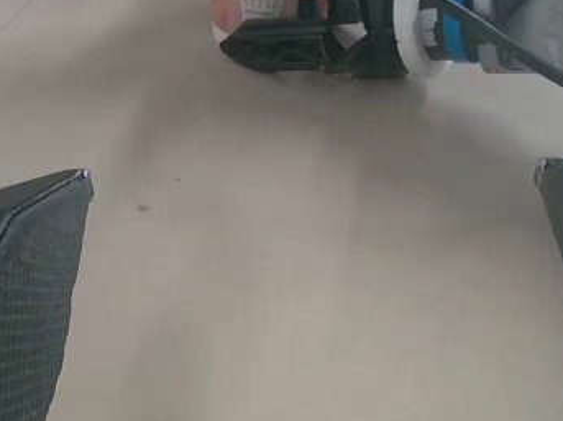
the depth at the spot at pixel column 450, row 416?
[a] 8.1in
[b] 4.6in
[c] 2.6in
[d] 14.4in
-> [a]
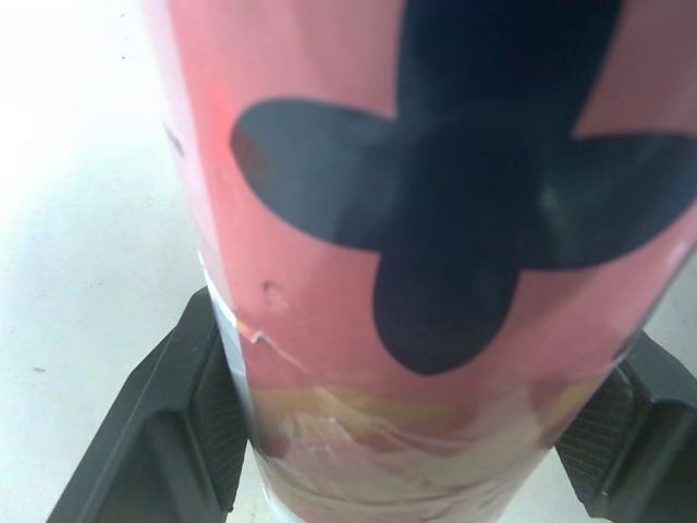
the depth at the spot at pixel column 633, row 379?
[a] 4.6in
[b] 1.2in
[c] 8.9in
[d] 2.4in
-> [d]
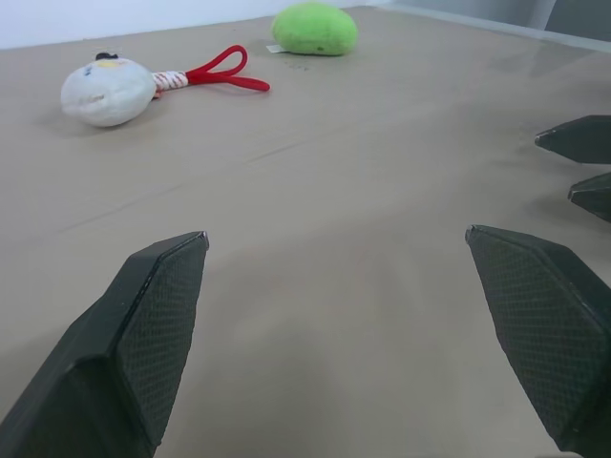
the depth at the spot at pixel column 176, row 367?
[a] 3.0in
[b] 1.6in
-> [a]
